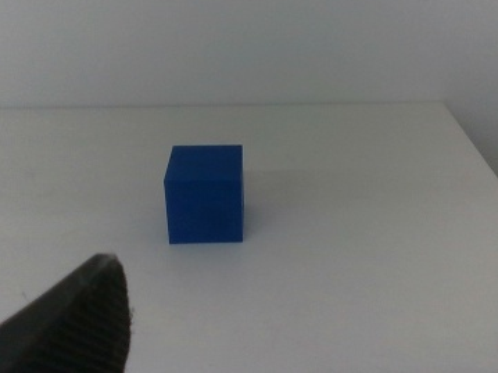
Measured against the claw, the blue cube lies left.
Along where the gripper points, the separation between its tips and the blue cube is 0.282 m.
